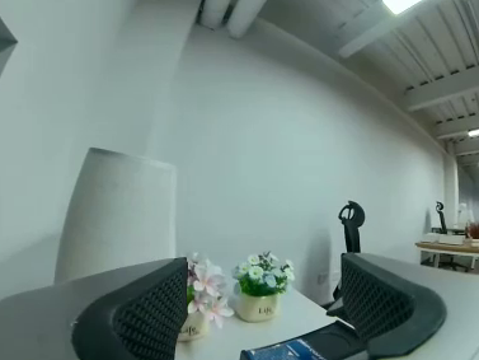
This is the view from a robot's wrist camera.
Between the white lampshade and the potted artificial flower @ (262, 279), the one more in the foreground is the white lampshade.
